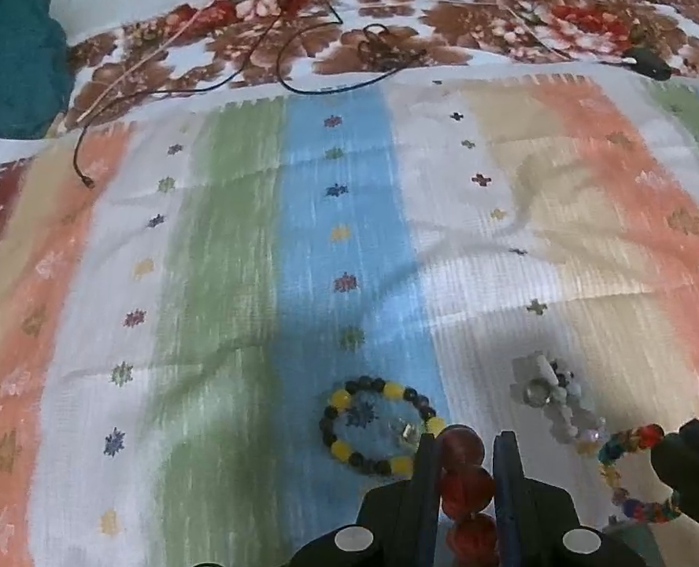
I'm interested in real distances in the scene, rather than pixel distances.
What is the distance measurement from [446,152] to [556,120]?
0.507 feet

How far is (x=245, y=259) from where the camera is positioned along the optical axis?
1.371 feet

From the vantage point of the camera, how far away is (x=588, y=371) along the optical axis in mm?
307

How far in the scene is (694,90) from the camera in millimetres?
578

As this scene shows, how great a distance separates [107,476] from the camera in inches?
11.71

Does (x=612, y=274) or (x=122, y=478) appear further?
(x=612, y=274)

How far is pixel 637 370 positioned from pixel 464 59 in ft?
1.687

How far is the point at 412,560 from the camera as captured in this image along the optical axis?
7.0 centimetres

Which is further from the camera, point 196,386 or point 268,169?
point 268,169

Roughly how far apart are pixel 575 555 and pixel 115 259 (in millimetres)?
470

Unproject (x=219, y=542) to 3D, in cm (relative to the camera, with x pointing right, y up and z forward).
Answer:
(-8.9, -15.4, 26.3)

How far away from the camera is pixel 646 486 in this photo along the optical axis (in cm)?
24.5

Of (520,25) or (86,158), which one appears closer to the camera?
(86,158)

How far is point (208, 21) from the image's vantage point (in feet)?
2.468

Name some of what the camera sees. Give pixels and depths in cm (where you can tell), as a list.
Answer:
- striped cloth (222, 254): 42.6 cm
- yellow-and-black bead bracelet (377, 425)

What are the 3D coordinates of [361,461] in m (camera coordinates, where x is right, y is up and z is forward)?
(0.005, -0.111, 0.292)

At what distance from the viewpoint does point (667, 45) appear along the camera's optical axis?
2.103ft

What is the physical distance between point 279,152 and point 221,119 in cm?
12.9
